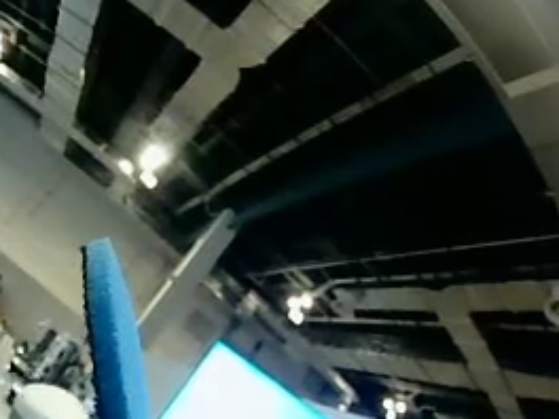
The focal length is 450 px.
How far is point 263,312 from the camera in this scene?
28.976 feet

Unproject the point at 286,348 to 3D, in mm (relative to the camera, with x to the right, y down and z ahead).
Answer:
(206, 2772, 8833)

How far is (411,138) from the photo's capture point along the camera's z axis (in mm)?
5155

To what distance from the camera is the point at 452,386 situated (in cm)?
738.8

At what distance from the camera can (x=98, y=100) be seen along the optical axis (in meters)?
7.380

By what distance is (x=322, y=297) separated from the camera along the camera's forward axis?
317.03 inches

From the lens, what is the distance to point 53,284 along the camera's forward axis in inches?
280.29

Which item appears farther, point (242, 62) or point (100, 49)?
point (100, 49)

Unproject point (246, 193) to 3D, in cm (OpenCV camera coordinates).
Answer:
(-52.7, -25.6, 734.4)

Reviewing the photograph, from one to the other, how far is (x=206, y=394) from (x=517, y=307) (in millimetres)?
5364

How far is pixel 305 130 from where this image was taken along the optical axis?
5.937 meters

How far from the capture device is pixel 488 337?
624.6 cm

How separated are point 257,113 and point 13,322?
17.073 ft

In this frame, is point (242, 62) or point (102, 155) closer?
point (242, 62)

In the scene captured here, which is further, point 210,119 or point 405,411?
point 405,411

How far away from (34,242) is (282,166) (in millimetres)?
4646

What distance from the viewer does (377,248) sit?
6.577m

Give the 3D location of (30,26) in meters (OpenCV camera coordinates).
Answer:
(-4.053, -3.552, 6.707)

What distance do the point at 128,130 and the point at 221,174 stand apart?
188.9 cm

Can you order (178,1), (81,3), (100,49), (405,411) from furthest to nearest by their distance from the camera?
(405,411) > (100,49) > (81,3) > (178,1)

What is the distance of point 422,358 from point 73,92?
25.591ft

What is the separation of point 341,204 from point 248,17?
9.423 ft

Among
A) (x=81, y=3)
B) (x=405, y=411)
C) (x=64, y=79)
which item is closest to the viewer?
(x=81, y=3)
